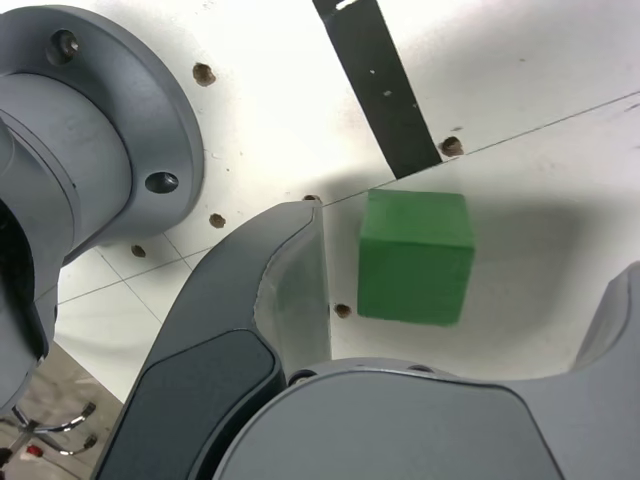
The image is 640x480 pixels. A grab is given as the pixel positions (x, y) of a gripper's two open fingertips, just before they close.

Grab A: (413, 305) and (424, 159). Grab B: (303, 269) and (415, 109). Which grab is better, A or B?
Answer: A

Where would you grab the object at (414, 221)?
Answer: [[339, 236], [485, 247]]

